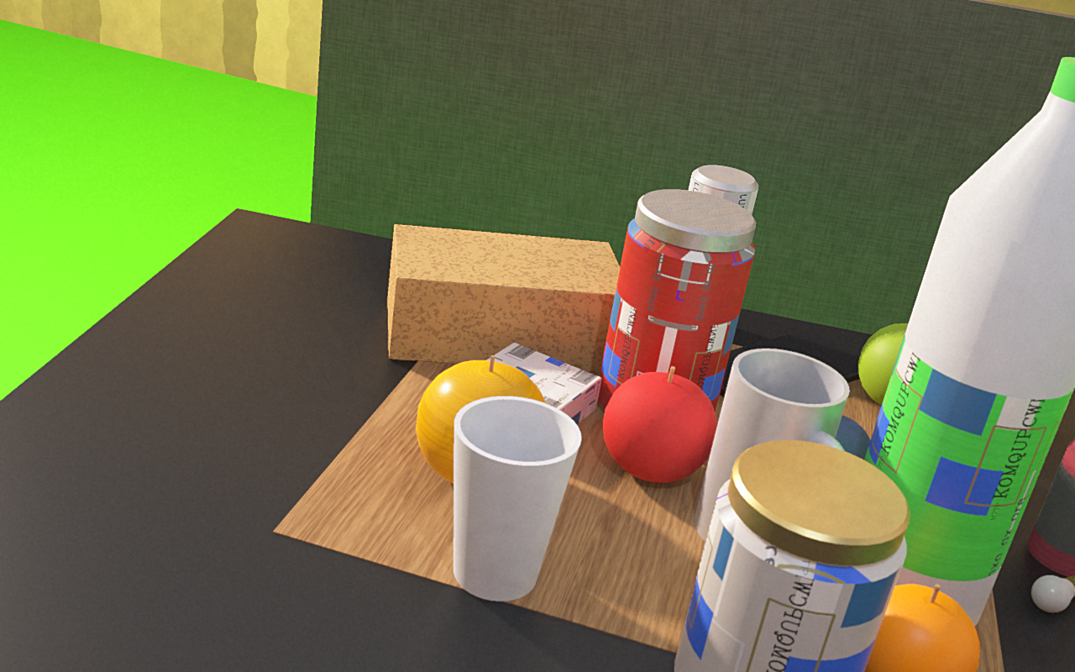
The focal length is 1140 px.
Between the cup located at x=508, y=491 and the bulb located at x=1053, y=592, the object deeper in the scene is the bulb.
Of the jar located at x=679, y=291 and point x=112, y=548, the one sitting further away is the jar located at x=679, y=291.
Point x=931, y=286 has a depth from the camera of five hundred eighty millimetres.
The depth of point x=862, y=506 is five hundred seven millimetres.
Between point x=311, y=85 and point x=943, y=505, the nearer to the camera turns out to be point x=943, y=505.
